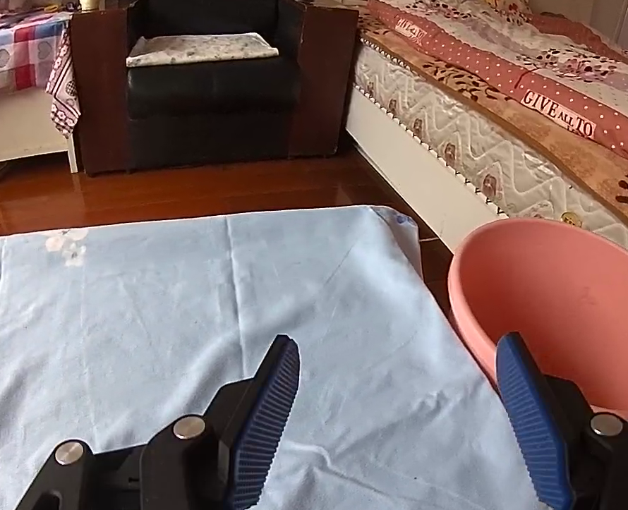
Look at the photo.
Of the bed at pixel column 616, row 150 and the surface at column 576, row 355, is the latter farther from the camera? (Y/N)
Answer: N.
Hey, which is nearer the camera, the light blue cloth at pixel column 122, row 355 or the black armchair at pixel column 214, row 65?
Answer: The light blue cloth.
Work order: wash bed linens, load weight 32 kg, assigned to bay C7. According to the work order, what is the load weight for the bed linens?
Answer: 32 kg
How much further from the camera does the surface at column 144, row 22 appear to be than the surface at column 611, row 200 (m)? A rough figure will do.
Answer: 0.78 m.
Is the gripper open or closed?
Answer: open
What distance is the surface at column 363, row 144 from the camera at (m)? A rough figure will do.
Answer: 1.40 m.
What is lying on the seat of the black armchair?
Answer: A folded, light-colored patterned cloth is on the seat of the armchair.
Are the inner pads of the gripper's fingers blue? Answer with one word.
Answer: Yes
